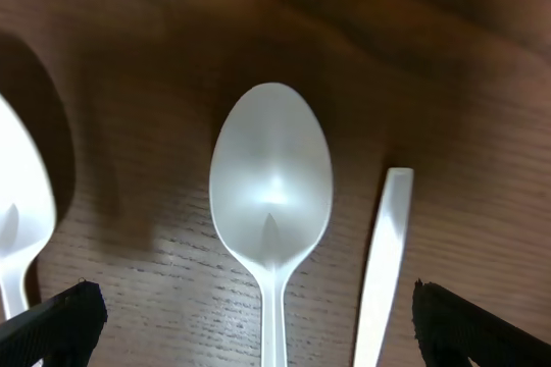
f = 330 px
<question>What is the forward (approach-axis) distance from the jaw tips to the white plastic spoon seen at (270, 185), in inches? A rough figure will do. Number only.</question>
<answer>1</answer>
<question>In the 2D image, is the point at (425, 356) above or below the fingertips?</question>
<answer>below</answer>
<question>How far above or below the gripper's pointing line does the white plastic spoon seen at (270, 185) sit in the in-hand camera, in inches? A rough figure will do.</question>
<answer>1 up</answer>
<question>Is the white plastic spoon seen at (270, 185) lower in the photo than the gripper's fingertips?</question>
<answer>no</answer>
